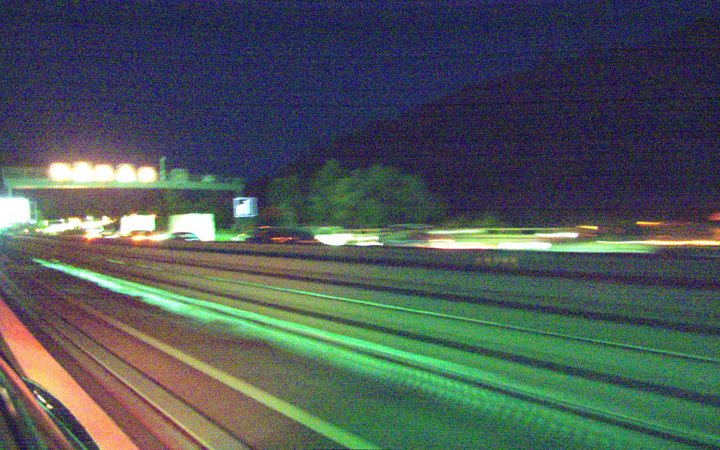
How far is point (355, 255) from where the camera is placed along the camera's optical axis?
331 cm

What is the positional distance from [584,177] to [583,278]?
3225 inches

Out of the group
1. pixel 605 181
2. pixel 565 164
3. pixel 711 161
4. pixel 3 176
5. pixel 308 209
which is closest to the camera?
pixel 3 176

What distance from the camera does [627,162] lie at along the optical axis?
6603 centimetres

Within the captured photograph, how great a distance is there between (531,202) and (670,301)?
2711 inches

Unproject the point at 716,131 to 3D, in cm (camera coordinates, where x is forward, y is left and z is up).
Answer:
(5143, -4977, 1226)

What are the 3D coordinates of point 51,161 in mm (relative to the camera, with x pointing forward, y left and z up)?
(35569, 28756, 5716)

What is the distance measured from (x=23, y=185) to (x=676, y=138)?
7838 centimetres

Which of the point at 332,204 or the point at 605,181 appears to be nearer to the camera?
the point at 332,204

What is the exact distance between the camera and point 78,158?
1463 inches

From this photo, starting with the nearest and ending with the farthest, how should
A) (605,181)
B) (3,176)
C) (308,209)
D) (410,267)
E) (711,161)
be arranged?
1. (410,267)
2. (3,176)
3. (308,209)
4. (711,161)
5. (605,181)

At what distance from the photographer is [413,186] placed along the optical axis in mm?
36947

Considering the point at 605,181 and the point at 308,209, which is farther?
the point at 605,181

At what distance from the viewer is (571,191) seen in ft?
227

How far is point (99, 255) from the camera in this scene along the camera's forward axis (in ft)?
25.4

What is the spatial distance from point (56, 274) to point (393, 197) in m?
28.5

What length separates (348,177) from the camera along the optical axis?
3993 cm

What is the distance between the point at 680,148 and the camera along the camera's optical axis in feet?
170

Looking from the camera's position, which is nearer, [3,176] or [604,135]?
[3,176]

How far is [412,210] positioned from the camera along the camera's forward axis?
3566cm

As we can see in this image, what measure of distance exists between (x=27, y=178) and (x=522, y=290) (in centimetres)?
4523

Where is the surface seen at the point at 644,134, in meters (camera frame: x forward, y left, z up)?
(60.05, -46.57, 13.88)

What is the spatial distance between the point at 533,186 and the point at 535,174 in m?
2.24
